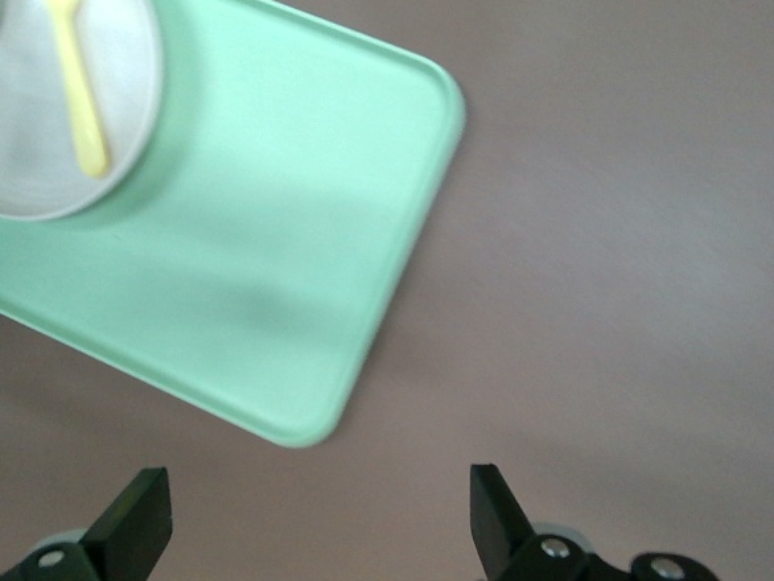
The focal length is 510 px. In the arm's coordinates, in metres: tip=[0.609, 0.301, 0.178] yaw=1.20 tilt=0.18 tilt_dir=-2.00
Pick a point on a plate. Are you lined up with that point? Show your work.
Plate: pixel (24, 174)
Where the gripper would land: (383, 350)
Offset right in the picture ≈ -0.249 m
Offset up in the picture ≈ 0.121 m
Picture right, in the arm's axes = (cos(yaw), sin(yaw)) = (cos(1.20), sin(1.20)) = (0.362, 0.932)
Picture up, in the arm's axes = (-sin(yaw), cos(yaw)) = (-0.932, 0.362)
Move = offset right * picture right + offset up * picture up = -0.249 * (0.362, 0.932) + 0.121 * (-0.932, 0.362) = (-0.203, -0.188) m
New position = tip + move = (0.609, 0.301) + (-0.203, -0.188) = (0.406, 0.113) m
Distance to move = sqrt((-0.203)^2 + (-0.188)^2) = 0.277 m
Lined up (within 0.02 m)? 0.277 >= 0.02, so no
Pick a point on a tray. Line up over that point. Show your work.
Tray: pixel (233, 276)
Where the gripper would land: (383, 350)
Offset right in the picture ≈ -0.101 m
Offset up in the picture ≈ 0.049 m
Picture right, in the arm's axes = (cos(yaw), sin(yaw)) = (cos(1.20), sin(1.20)) = (0.362, 0.932)
Picture up, in the arm's axes = (-sin(yaw), cos(yaw)) = (-0.932, 0.362)
Move = offset right * picture right + offset up * picture up = -0.101 * (0.362, 0.932) + 0.049 * (-0.932, 0.362) = (-0.082, -0.076) m
New position = tip + move = (0.609, 0.301) + (-0.082, -0.076) = (0.527, 0.225) m
Distance to move = sqrt((-0.082)^2 + (-0.076)^2) = 0.112 m
Lined up to begin with (within 0.02 m)? 0.112 >= 0.02, so no
